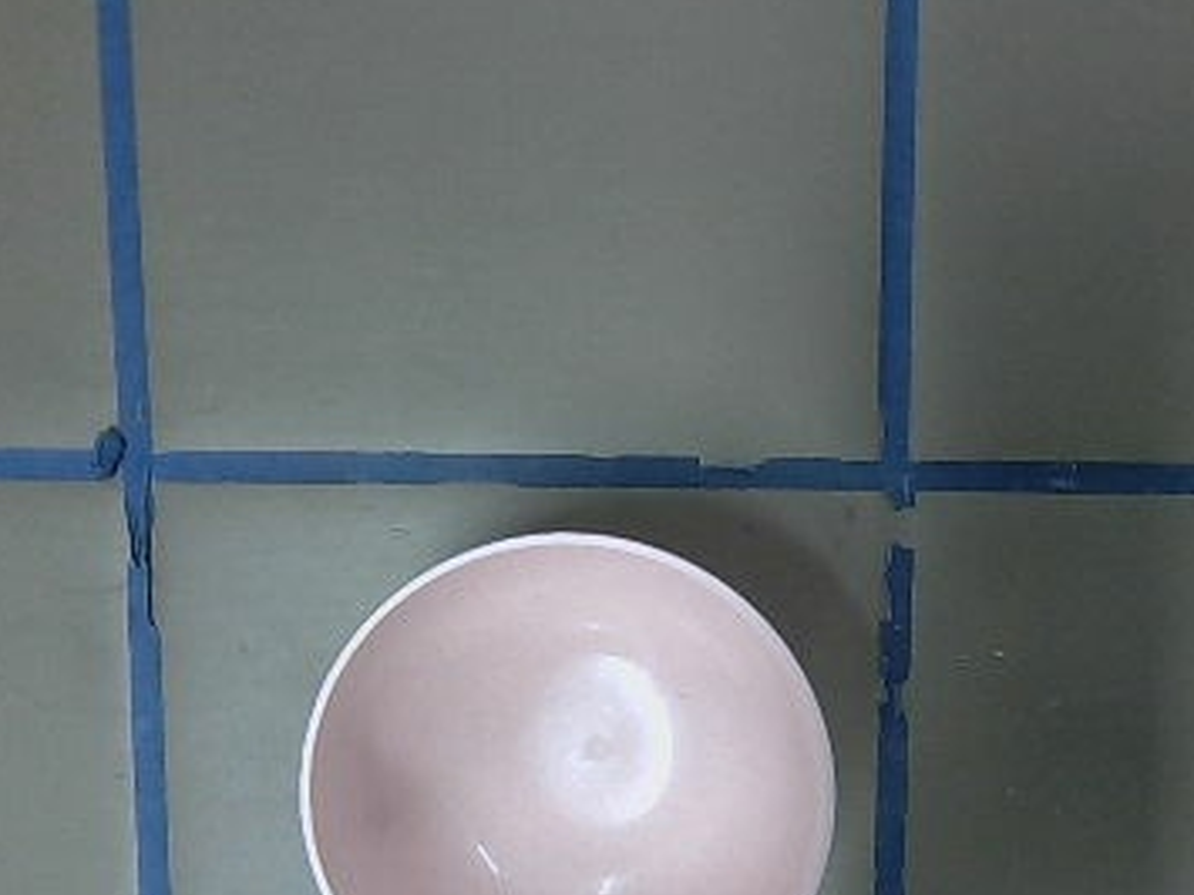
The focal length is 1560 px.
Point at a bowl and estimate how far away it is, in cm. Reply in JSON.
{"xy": [566, 752], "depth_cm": 49.4}
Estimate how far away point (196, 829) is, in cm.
50.2
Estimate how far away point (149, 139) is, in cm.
47.2
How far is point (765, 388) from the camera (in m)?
0.487
